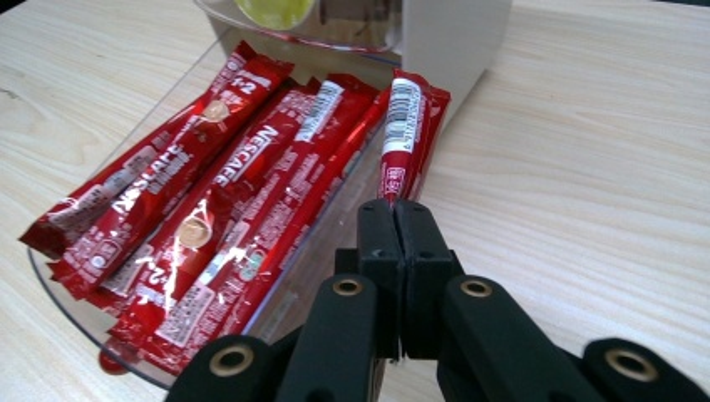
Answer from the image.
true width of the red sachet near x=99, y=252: 1.8 cm
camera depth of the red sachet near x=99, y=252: 15.4 cm
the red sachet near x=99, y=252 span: 14.8 cm
